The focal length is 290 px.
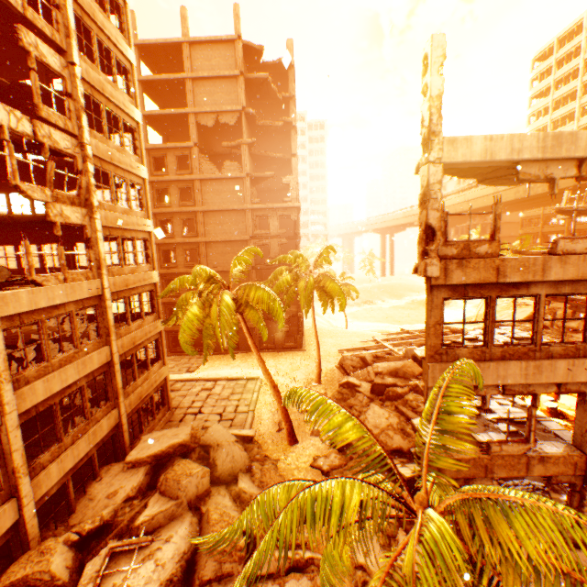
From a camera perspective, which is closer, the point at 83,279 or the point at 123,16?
the point at 83,279

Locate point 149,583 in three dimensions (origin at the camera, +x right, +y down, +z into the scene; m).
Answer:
(-3.94, 7.92, 8.01)

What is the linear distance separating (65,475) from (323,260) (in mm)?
19339

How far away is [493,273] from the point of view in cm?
811

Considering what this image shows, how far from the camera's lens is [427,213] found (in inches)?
308

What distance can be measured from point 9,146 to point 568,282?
17.0 m

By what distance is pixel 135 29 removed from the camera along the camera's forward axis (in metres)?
27.9

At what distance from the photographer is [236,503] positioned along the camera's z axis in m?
11.6

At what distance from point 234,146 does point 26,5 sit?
20.6m

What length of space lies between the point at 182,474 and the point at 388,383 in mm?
13280

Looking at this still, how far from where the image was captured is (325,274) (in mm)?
23797

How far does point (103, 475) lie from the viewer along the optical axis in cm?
1237

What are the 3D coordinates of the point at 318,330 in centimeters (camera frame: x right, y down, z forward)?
(346, 509, 4025)

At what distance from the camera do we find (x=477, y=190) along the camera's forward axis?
144ft

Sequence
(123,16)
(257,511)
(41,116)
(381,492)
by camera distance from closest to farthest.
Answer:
(381,492)
(257,511)
(41,116)
(123,16)

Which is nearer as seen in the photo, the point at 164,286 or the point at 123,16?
the point at 123,16

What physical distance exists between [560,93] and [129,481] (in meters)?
71.1

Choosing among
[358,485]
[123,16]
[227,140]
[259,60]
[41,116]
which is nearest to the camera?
[358,485]

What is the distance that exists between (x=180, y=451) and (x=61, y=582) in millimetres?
4907

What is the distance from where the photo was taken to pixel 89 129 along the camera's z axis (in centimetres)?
1230

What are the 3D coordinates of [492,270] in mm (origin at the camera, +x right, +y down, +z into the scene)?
(5501, -645, 8094)

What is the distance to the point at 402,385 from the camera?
753 inches

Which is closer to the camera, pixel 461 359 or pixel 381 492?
pixel 381 492
